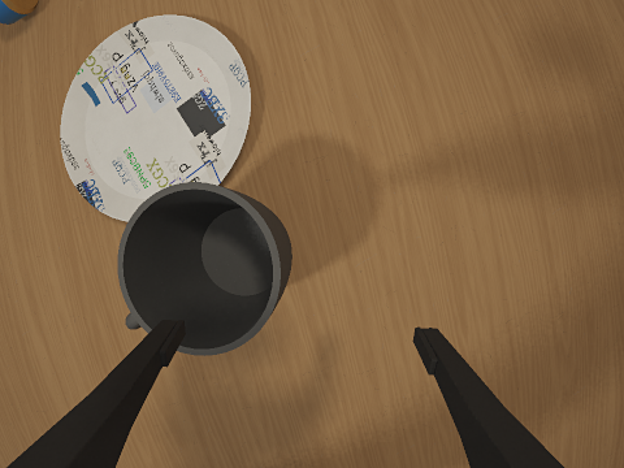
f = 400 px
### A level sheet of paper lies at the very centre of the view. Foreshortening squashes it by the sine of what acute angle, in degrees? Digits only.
86

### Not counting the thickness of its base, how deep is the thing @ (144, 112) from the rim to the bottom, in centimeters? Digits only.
1.4

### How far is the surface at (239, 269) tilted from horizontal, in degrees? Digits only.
0

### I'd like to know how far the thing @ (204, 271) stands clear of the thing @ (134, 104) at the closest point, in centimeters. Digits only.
1.1

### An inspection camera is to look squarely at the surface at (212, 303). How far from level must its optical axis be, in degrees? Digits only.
6

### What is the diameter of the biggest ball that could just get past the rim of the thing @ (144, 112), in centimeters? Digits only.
18.3

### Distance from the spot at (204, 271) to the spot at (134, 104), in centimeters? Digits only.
16.1

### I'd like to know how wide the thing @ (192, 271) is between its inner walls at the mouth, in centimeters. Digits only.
8.5

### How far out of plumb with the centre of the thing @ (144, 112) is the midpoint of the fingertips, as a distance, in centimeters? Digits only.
19.4

